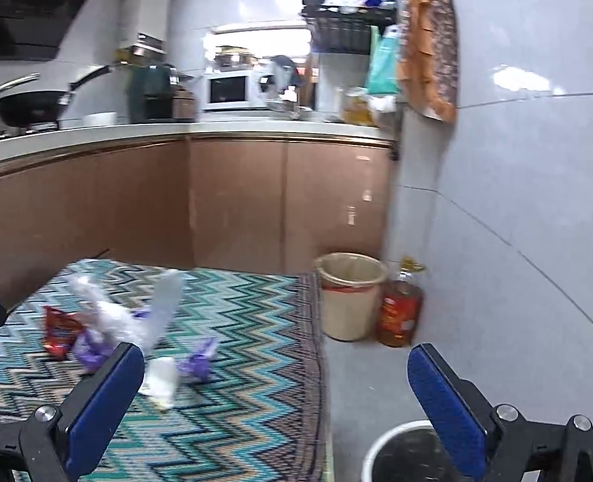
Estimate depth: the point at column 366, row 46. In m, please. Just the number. 1.436
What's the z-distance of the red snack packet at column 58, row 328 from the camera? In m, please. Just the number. 0.362
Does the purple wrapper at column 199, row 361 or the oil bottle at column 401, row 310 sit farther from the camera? oil bottle
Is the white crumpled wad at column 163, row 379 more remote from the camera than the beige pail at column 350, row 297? no
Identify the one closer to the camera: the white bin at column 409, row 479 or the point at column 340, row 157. white bin at column 409, row 479
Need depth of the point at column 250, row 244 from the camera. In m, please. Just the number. 1.466
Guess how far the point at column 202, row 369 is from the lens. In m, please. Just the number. 0.358
